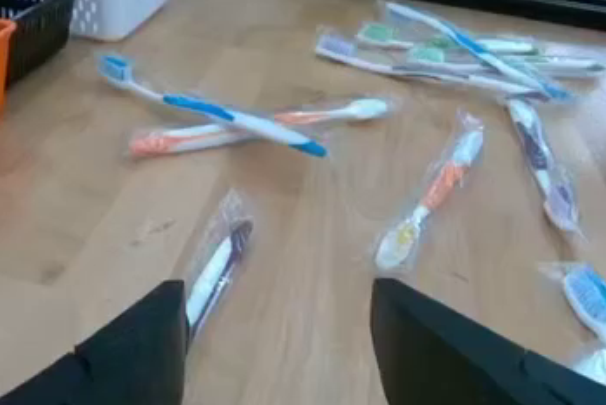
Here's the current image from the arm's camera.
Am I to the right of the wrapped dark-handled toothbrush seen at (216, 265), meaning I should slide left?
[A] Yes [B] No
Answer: [A] Yes
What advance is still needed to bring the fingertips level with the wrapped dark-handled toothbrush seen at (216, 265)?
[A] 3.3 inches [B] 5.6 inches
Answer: [B] 5.6 inches
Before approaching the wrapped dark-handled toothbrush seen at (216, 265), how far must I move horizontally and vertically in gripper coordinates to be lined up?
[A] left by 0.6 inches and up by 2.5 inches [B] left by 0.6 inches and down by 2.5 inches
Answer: [B] left by 0.6 inches and down by 2.5 inches
